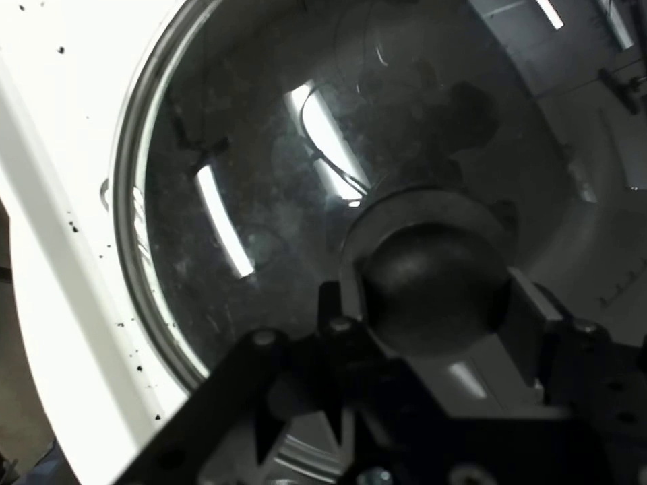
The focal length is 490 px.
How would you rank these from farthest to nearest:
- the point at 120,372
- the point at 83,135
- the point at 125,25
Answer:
the point at 120,372
the point at 83,135
the point at 125,25

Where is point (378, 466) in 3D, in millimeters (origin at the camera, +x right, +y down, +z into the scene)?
(10, 39, 85)

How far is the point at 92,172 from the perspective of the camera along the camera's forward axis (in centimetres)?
35.0

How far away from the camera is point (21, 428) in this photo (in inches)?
68.44

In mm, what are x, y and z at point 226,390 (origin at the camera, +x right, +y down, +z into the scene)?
(-20, 30, 102)

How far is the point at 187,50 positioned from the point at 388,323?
13.8cm

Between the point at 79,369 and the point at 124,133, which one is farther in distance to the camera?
the point at 79,369

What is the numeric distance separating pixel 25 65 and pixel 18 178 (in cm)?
7.5

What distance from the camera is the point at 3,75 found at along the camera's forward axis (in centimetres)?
33.3

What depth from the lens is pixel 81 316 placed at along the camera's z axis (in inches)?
15.04

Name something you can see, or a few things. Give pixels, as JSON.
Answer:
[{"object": "lid", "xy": [424, 175]}]

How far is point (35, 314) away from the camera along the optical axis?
40.6 cm

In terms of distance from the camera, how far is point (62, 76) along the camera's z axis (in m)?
0.33

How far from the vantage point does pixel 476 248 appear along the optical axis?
0.15 m

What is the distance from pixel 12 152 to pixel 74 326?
0.13m

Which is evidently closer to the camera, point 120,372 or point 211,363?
point 211,363

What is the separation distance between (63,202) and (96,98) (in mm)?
85

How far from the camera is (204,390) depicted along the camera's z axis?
4.03 inches
